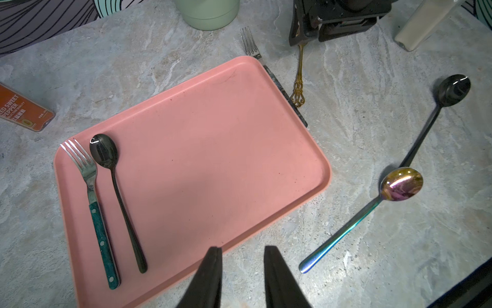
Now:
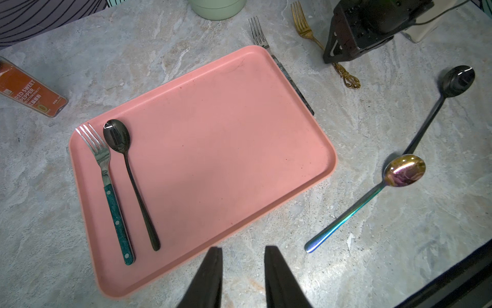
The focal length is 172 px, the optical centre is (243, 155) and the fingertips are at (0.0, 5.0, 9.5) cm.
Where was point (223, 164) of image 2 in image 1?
[214, 179]
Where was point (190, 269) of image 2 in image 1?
[178, 293]
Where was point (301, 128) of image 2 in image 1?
[294, 141]
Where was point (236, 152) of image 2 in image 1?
[228, 165]
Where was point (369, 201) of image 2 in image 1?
[366, 216]
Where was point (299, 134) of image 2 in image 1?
[293, 146]
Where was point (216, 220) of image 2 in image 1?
[206, 239]
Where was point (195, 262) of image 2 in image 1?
[183, 284]
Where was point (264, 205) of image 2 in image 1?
[256, 222]
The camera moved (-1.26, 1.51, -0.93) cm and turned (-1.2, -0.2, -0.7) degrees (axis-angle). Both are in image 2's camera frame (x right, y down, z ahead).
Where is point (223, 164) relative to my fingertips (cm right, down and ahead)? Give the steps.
Same point in image 1: (214, 179)
Lens distortion: small, but non-square pixels can throw off triangulation
Depth by eye ≈ 27.9 cm
Right of the camera = (x − centre x) × depth ÷ focal length = (223 − 243) × 27.9 ÷ 172 = -3.2 cm
Down from the camera = (y − centre y) × depth ÷ focal length = (164 − 155) × 27.9 ÷ 172 = 1.5 cm
Offset = (right, down, depth) − fingertips = (-3.2, 1.5, 27.9) − (0.0, 5.0, 9.5) = (-3.2, -3.5, 18.4) cm
Between the fingers? no
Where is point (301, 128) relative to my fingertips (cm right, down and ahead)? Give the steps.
Same point in image 1: (294, 141)
Lens distortion: small, but non-square pixels can throw off triangulation
Depth by eye ≈ 29.5 cm
Right of the camera ≈ 9.9 cm
Down from the camera ≈ -4.2 cm
Offset = (right, down, depth) − fingertips = (9.9, -4.2, 29.5) − (0.0, 5.0, 9.5) = (9.9, -9.2, 20.0) cm
Between the fingers? no
